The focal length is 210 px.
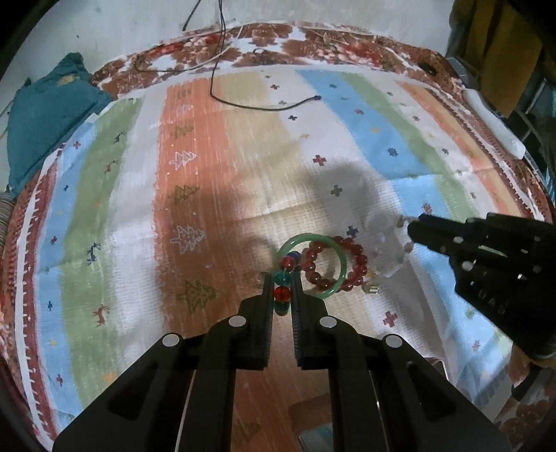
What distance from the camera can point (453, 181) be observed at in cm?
30.7

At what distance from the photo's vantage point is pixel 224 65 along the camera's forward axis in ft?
1.393

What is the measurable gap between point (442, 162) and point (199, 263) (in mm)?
461

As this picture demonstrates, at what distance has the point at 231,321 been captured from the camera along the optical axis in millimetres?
78

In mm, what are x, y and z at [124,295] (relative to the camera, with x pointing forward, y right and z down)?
(183, -175, 73)

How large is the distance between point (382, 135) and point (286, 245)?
27.7 centimetres

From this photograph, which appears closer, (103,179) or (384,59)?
(103,179)

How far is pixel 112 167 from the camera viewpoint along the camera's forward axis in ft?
0.854

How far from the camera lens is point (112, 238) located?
20.7 cm

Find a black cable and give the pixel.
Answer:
(263,109)

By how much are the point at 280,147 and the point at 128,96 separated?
0.446 m

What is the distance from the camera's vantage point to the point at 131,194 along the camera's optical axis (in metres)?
0.239

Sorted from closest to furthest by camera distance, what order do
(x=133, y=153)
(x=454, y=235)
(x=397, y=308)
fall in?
(x=454, y=235)
(x=397, y=308)
(x=133, y=153)

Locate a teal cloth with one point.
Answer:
(45, 115)

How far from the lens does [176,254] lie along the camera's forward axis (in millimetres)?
213

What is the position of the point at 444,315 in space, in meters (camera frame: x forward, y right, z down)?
(0.195, 0.206, 0.108)

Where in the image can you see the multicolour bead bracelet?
[282, 294]

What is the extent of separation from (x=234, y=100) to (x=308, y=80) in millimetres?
195

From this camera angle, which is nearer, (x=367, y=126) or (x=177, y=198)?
(x=177, y=198)

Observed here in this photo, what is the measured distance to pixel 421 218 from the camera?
14.3cm
